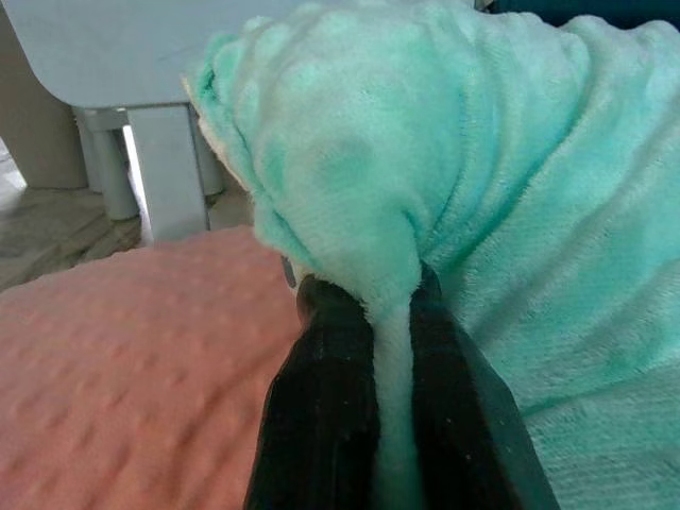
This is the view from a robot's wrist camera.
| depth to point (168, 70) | 32.8 centimetres |
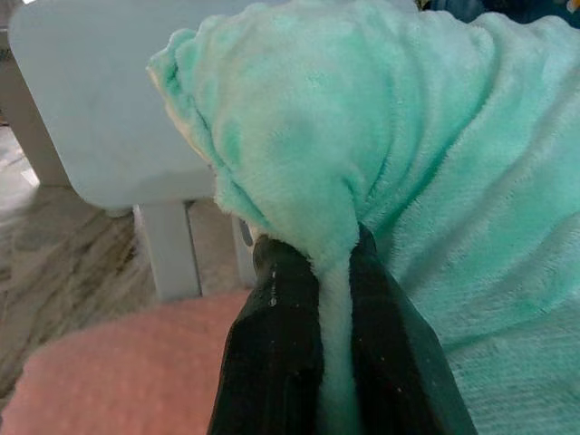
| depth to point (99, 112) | 34.0 centimetres |
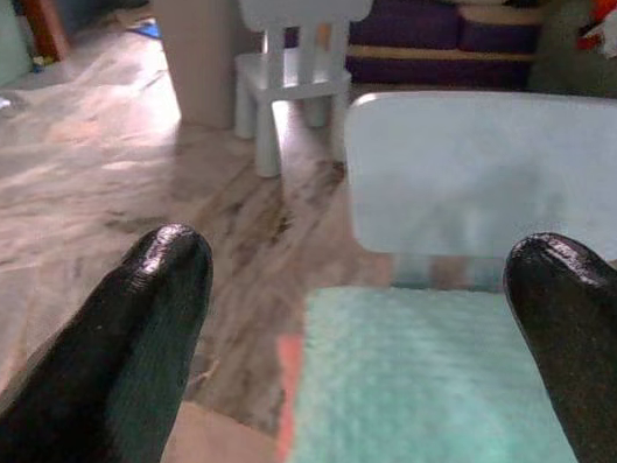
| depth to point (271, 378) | 99.2 centimetres |
